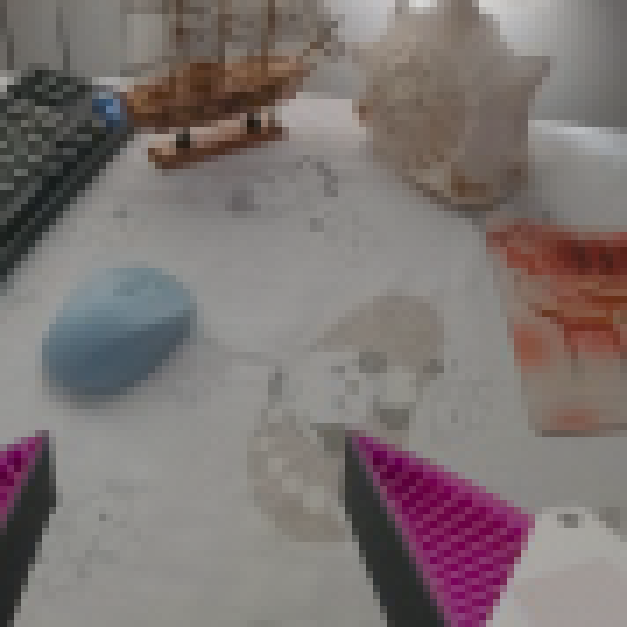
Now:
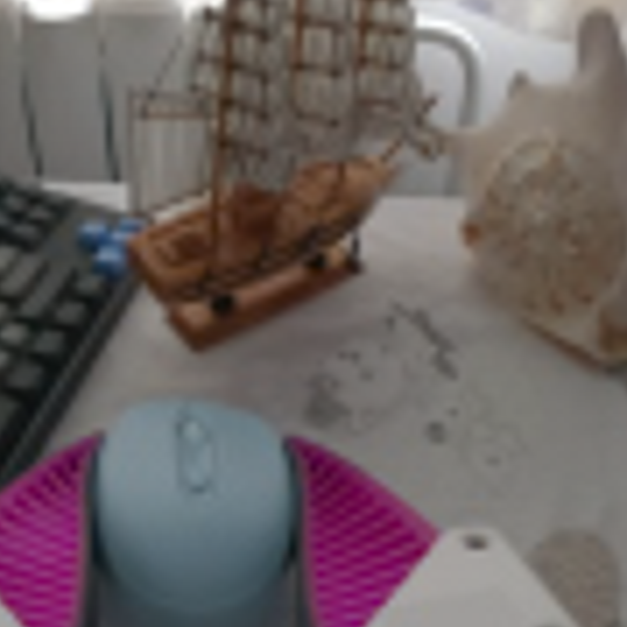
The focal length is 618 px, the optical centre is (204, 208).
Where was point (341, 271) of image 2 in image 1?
[270, 133]
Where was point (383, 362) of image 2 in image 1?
[288, 185]
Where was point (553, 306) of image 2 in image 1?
[420, 163]
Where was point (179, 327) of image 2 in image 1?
[154, 156]
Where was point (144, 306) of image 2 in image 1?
[134, 144]
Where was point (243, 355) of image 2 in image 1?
[193, 174]
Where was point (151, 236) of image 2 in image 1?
[136, 89]
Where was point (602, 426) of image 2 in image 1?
[444, 240]
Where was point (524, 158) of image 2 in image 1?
[395, 57]
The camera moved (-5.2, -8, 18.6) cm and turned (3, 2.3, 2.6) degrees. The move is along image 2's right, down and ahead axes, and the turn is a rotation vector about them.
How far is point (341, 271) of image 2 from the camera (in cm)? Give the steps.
Same point in image 1: (270, 133)
Lens distortion: small
Without the rotation = (270, 133) rotated by (-3, -2.3, -2.6) degrees = (242, 164)
Parallax in y = 164 - 271 = -107 px
Pixels from centre = 164 - 208 = -44 px
Depth = (focal length × move down - pixels from centre × move ahead) / parallax = (618 × (-8) - (-44) × 18.6) / (-107) = (-4944 - (-818.4)) / (-107) = -4125.6 / (-107) = 38.6 cm
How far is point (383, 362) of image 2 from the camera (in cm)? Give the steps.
Same point in image 1: (288, 185)
Lens distortion: too large to triangulate
Depth by eye ≈ 32.9 cm
